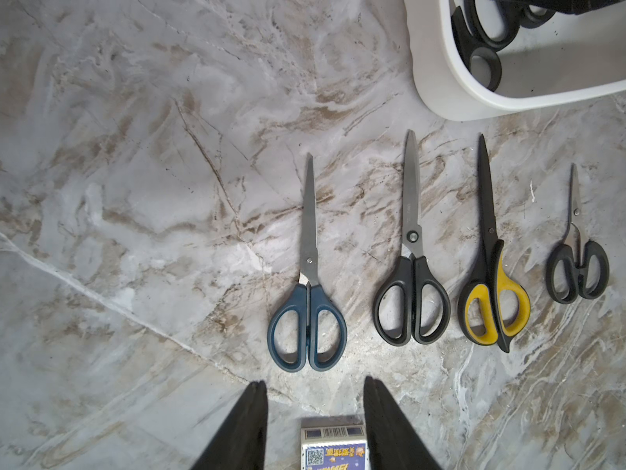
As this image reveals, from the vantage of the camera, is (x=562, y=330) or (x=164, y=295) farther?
(x=562, y=330)

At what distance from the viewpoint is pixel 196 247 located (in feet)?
0.696

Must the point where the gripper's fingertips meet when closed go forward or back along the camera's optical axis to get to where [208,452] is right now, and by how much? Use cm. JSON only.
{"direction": "back", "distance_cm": 3.1}

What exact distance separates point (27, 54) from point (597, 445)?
1.932 feet

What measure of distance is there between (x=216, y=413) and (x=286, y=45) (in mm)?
286

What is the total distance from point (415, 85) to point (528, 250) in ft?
0.555

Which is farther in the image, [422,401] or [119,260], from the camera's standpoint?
[422,401]

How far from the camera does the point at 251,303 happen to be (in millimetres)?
219

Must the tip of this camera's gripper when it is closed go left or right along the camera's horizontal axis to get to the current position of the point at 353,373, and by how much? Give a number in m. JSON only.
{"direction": "right", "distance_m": 0.034}

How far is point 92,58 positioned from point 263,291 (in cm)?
20.1

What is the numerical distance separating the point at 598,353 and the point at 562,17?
0.285m

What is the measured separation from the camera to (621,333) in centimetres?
24.7

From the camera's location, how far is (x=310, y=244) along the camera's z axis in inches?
8.49

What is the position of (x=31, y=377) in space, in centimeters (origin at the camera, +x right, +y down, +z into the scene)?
(-22.4, 10.6, 21.1)

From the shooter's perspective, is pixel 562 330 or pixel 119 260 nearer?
pixel 119 260

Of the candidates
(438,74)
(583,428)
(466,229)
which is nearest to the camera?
(438,74)

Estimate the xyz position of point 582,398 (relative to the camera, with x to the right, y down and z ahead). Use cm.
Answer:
(26.7, 15.1, 25.0)

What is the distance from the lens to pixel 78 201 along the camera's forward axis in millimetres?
203

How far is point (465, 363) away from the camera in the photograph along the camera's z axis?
23.8 cm

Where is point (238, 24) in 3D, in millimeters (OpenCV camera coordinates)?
(-55, -145, 201)

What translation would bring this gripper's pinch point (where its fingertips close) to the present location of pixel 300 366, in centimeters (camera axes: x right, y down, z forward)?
(-1.2, 4.9, 12.3)

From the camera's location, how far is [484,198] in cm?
22.2

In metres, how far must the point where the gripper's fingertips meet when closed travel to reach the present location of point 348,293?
0.134

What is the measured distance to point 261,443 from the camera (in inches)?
3.33

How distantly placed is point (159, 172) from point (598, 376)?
0.438 meters

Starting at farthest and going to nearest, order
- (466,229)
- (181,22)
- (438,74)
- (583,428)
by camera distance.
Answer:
(583,428), (466,229), (181,22), (438,74)

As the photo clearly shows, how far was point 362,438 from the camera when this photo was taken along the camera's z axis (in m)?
0.223
